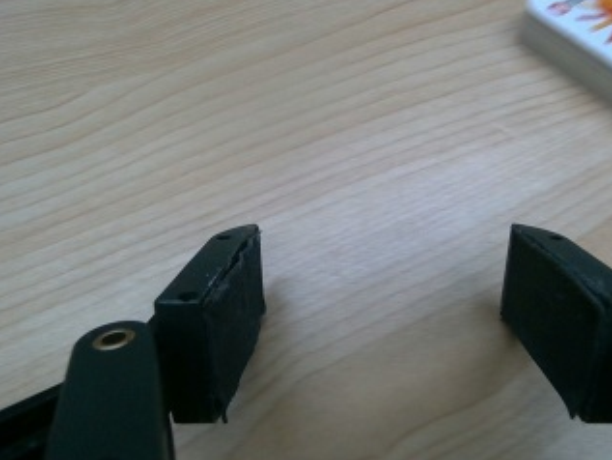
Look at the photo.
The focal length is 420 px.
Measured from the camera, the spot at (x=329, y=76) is 150mm away.
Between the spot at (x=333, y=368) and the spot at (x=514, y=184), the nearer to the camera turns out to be the spot at (x=333, y=368).
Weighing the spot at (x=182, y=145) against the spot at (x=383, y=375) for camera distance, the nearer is the spot at (x=383, y=375).
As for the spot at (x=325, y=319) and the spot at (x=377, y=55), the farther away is the spot at (x=377, y=55).
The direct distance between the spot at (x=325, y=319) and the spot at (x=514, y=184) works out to 72mm.
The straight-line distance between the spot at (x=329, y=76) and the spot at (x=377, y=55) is 21mm.
